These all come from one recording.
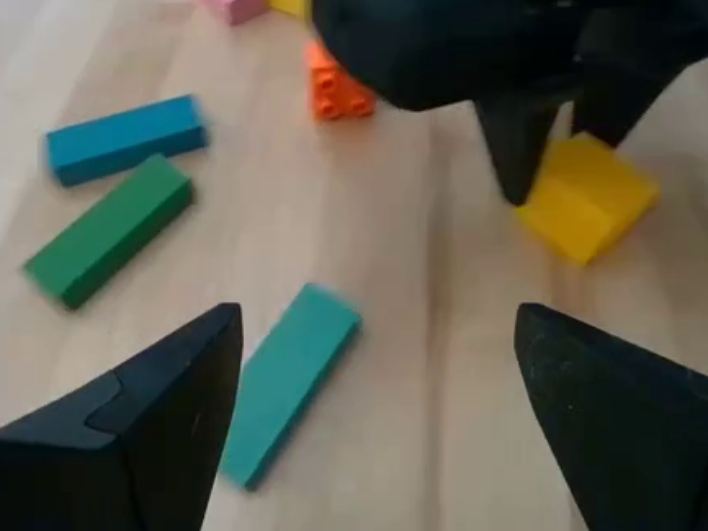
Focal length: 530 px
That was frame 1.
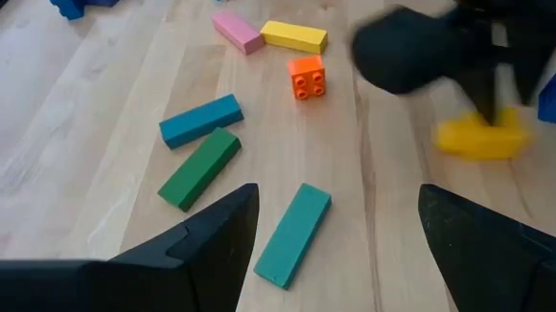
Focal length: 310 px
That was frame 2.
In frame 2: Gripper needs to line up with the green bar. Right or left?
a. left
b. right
a.
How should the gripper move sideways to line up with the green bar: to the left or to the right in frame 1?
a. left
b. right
a.
